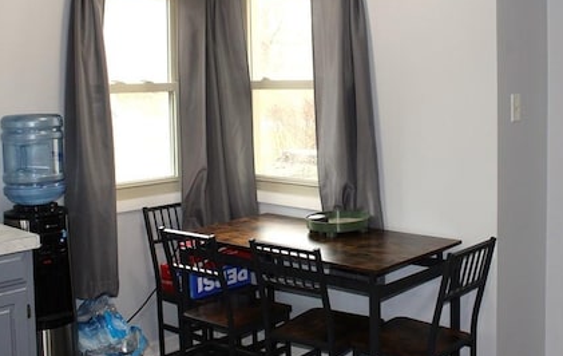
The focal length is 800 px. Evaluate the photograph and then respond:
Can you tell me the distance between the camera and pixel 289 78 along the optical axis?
450 cm

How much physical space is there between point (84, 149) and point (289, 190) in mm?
1145

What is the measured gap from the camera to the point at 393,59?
12.5 ft

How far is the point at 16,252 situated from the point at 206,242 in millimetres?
806

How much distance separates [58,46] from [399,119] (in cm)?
174

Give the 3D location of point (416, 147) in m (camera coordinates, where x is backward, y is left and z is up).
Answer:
(-3.78, -0.64, 0.14)

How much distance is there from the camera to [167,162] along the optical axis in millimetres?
4688

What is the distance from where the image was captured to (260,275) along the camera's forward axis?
3.48 meters

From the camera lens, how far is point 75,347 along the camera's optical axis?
389 cm

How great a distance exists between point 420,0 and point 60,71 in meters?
1.83

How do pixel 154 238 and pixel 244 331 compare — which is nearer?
pixel 244 331

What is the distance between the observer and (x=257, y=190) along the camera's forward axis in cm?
463

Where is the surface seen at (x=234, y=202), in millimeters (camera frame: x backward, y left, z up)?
(-4543, 262, -139)

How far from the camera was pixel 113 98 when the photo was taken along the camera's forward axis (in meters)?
4.41

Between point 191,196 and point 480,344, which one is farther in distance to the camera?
point 191,196

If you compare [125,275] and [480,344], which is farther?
[125,275]

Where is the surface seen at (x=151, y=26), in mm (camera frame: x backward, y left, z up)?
(-4568, 733, 860)

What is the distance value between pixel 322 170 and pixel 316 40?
2.13 ft

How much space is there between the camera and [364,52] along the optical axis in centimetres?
386

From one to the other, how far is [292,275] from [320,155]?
0.85 metres

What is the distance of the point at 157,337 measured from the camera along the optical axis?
4595 mm
